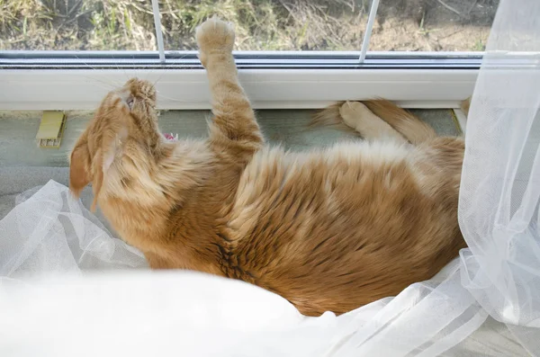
### How far is the orange tabby cat at [275, 193] from where the picture was taken?
A: 91.2 cm B: 50.7 cm
A

